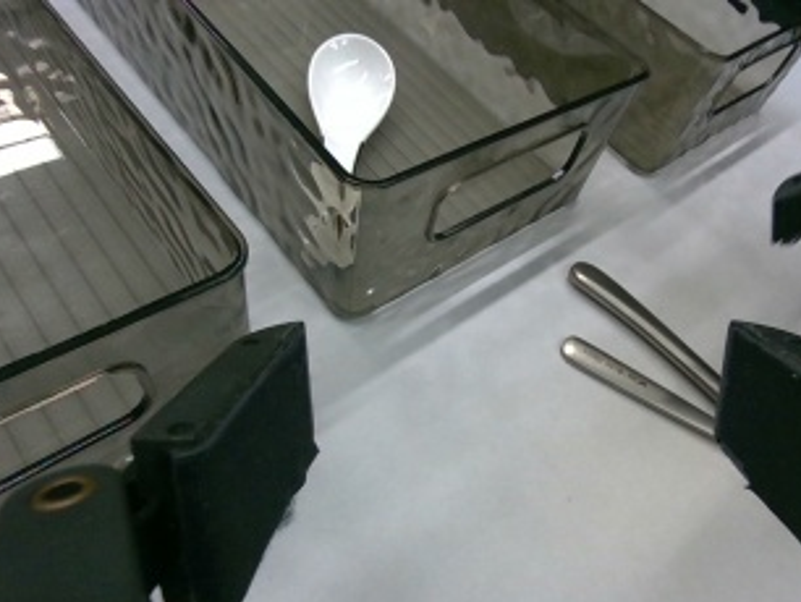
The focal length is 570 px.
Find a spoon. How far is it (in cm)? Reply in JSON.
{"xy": [349, 64], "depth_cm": 28.4}
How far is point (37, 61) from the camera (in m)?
0.233
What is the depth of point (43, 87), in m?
0.253
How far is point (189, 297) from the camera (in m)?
0.133
